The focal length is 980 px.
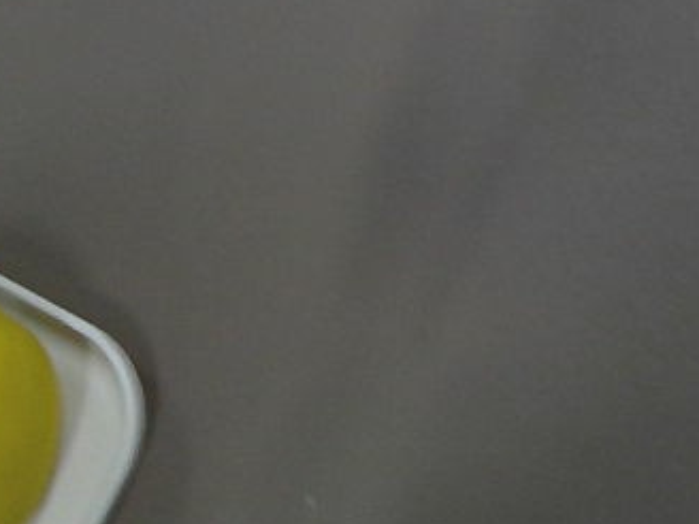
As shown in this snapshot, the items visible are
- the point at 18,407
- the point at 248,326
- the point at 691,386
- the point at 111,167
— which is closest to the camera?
the point at 691,386

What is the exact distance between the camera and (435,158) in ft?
1.00

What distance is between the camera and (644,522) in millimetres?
272

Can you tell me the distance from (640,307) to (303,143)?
0.12 m

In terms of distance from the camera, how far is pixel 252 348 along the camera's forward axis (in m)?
0.32

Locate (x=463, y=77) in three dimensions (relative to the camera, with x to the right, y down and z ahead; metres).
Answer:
(0.035, -0.058, 0.304)

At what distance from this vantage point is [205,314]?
0.32m

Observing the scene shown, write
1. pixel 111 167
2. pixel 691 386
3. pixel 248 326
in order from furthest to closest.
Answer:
pixel 111 167 → pixel 248 326 → pixel 691 386

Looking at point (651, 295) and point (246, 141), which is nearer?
point (651, 295)

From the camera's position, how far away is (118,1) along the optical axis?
348mm

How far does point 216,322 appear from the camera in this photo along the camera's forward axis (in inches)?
12.64

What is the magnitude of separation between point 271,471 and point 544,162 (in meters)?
0.12

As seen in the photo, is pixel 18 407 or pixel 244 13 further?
pixel 244 13

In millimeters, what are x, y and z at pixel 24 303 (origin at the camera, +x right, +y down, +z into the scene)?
(-104, 13, 336)

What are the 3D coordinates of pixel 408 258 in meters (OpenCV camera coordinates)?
(0.018, -0.001, 0.303)

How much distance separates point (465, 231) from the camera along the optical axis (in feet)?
0.98

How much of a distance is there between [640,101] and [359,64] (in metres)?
0.09

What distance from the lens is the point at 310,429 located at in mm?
306

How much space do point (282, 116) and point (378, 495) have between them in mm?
123

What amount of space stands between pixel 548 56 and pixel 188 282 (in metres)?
0.14

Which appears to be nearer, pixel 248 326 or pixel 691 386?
pixel 691 386

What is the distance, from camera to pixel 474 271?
29.6 centimetres

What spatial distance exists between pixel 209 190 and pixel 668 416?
6.30 inches
